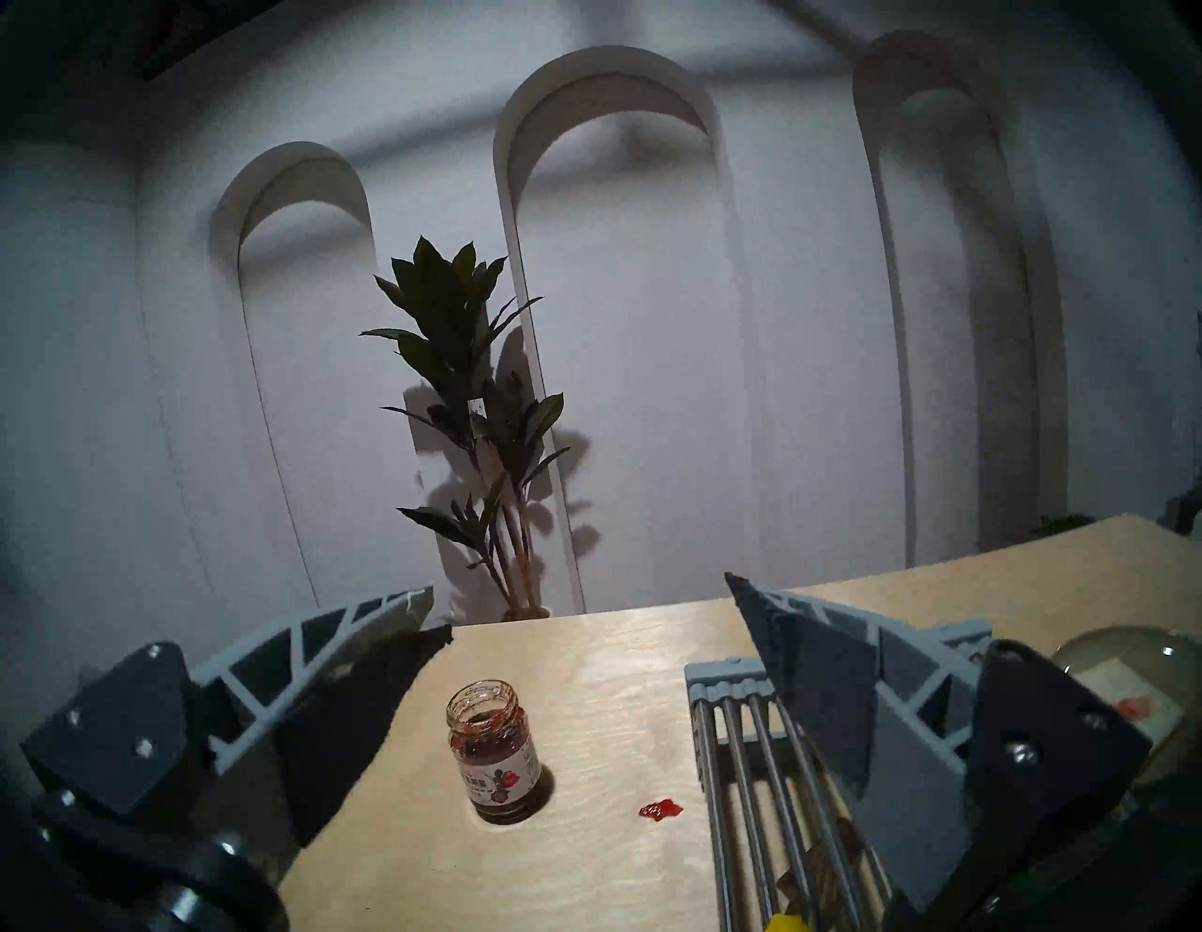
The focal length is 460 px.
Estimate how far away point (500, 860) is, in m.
0.26
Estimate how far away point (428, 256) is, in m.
1.25
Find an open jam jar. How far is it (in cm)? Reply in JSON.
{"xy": [493, 754], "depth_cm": 28.3}
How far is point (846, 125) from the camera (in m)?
1.38
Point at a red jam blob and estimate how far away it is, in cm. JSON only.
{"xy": [658, 810], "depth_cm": 28.9}
